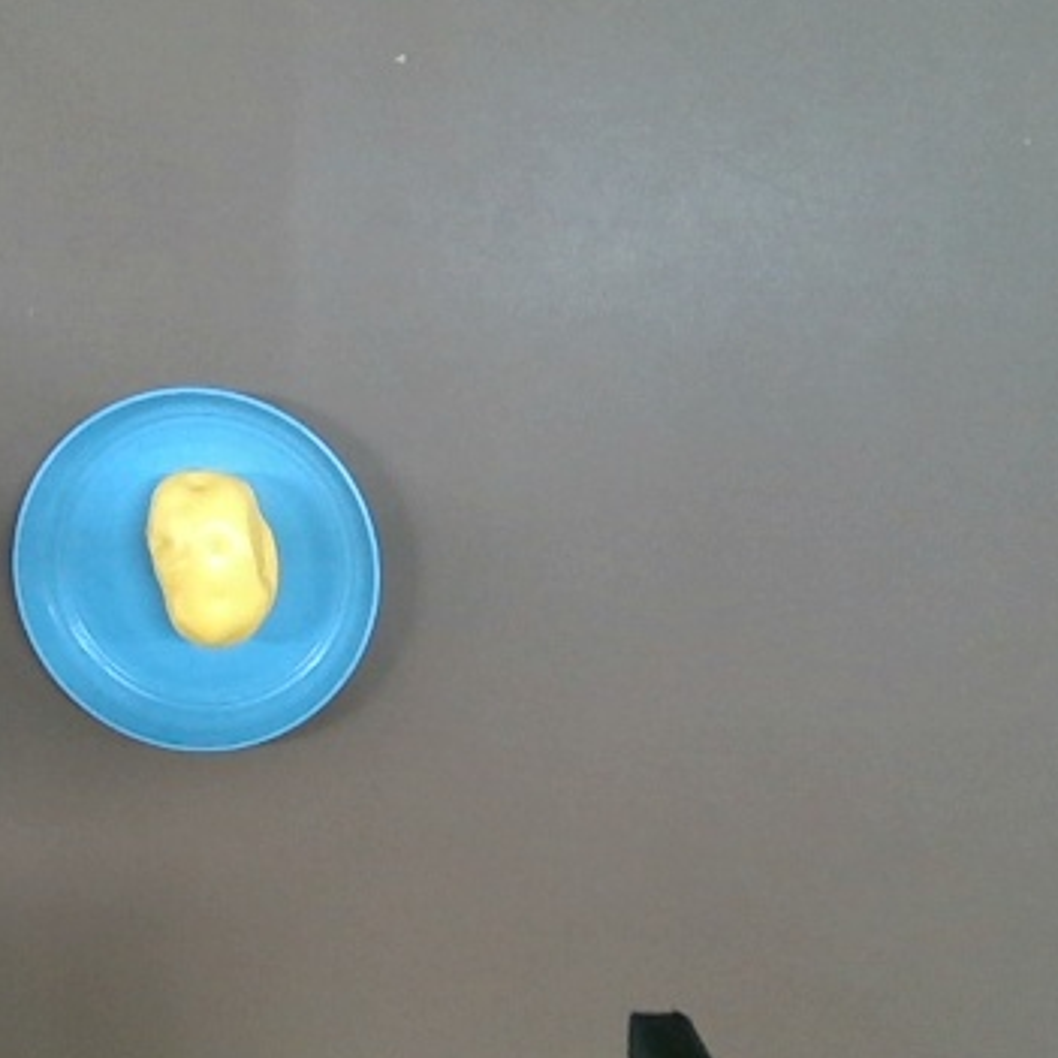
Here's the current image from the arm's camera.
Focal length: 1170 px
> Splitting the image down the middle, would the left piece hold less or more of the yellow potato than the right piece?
more
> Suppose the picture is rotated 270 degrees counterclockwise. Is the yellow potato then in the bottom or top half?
top
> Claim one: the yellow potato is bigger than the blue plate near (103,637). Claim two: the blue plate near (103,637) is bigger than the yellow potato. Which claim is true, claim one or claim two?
claim two
